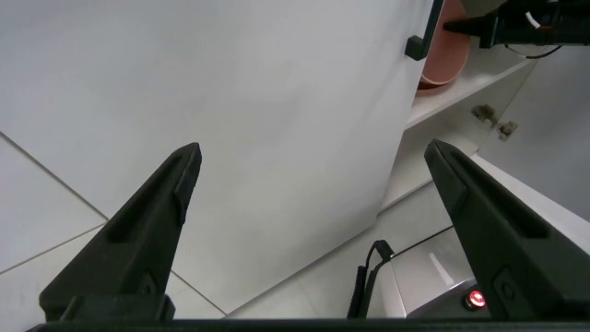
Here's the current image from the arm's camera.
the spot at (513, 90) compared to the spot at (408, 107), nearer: The spot at (408, 107)
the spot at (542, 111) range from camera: 633 millimetres
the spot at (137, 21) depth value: 171 millimetres
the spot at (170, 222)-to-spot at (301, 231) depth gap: 385 millimetres
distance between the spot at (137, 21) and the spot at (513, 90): 753 millimetres
